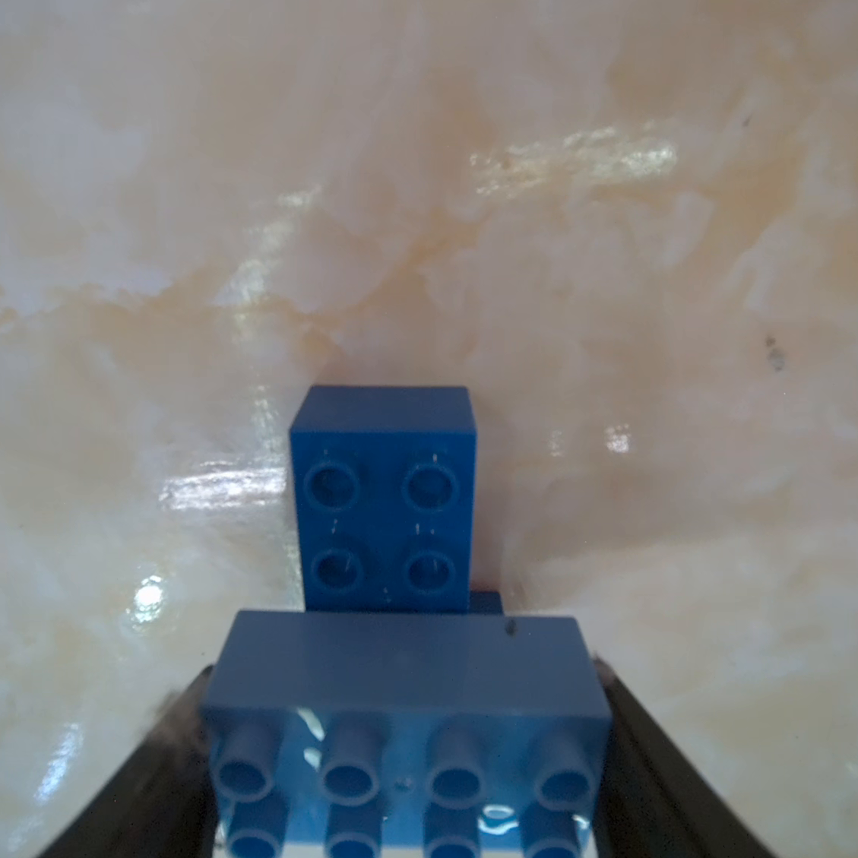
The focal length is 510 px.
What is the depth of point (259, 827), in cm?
8.0
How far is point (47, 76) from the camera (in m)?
0.080
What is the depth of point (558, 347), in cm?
9.4
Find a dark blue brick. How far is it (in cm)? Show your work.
Position in the image: (381, 446)
Edges: (295, 498), (473, 500)
Apparent size = √((473 - 295)² + (500 - 498)²) = 178 px
True size ≈ 2.9 cm
Depth = focal length × true size / apparent size = 510 × 2.9 / 178 = 8.3 cm
